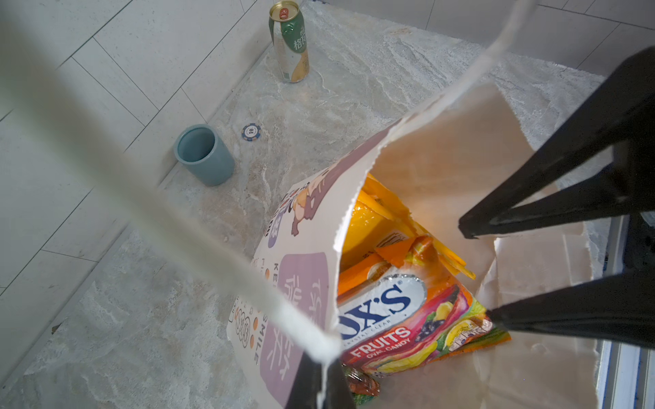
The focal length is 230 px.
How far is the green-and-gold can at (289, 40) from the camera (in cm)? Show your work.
True size ≈ 6.4 cm
Edge pixels: (273, 44), (305, 38)
Size in pixels = √((305 - 273)² + (44 - 38)²) = 33 px
Distance from the camera = focal length · true size / size in pixels = 230 · 6.4 / 33 = 44.6 cm
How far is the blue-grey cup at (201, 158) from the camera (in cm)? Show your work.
True size ≈ 7.2 cm
Edge pixels: (190, 171), (220, 139)
Size in pixels = √((220 - 190)² + (171 - 139)²) = 44 px
Distance from the camera = focal length · true size / size in pixels = 230 · 7.2 / 44 = 37.6 cm
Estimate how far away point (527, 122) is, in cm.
43.9
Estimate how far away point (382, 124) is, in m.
0.460
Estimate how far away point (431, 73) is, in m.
0.497
